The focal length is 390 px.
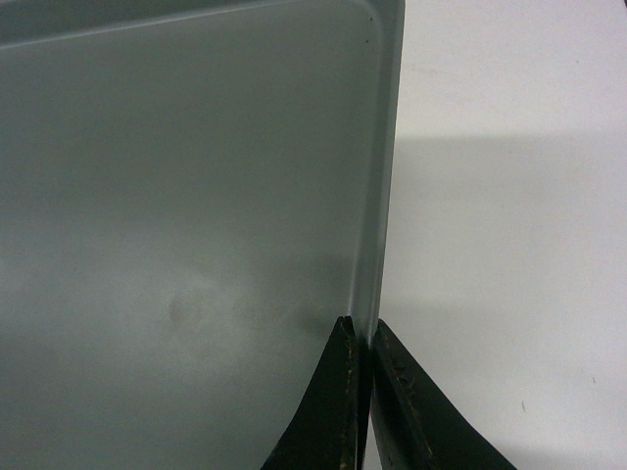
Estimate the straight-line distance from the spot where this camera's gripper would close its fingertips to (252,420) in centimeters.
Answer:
3.8

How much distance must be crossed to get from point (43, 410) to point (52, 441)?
0.033 ft

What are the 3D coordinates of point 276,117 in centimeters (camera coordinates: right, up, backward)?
(-1.6, 4.4, -13.8)

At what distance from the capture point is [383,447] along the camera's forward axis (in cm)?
8.3

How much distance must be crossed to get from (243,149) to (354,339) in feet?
0.262

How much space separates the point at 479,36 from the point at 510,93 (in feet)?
0.180

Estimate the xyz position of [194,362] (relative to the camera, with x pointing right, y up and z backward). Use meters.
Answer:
(-0.038, -0.035, -0.116)

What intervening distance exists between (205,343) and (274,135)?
0.072 meters

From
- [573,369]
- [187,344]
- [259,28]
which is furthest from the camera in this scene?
[573,369]

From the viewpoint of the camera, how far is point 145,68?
0.164 metres

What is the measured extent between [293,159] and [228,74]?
0.050 m

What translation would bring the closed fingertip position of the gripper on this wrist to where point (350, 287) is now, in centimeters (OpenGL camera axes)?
(-0.1, 1.1, -0.9)

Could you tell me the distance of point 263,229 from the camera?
12.4cm

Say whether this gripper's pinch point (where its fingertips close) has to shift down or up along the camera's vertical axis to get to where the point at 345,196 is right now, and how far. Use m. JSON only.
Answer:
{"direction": "up", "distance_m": 0.037}

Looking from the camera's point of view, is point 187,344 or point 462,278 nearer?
point 187,344

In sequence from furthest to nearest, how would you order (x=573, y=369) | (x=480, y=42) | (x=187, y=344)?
(x=480, y=42) > (x=573, y=369) > (x=187, y=344)

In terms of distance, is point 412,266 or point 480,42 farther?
point 480,42

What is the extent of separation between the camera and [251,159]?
13.4cm

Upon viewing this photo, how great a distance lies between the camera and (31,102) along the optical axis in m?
0.177

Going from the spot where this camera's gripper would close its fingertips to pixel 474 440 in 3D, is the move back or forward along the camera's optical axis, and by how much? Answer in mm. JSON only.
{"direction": "back", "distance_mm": 37}

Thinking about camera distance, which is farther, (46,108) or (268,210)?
(46,108)

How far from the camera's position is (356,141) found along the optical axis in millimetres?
125

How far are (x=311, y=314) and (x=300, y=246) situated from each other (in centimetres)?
2.1

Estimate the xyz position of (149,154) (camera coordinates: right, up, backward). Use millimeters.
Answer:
(-64, 33, -146)

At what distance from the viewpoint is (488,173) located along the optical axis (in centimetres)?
24.0

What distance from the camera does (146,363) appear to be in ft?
0.392

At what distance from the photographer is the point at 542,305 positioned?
20.6 centimetres
